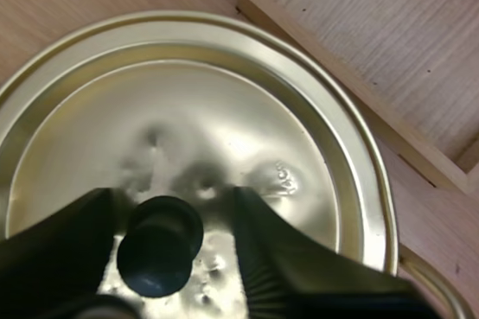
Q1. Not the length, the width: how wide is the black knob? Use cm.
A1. ~2.3cm.

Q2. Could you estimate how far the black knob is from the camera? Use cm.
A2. ~10.4cm.

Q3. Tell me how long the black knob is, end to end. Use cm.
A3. ~3.7cm.

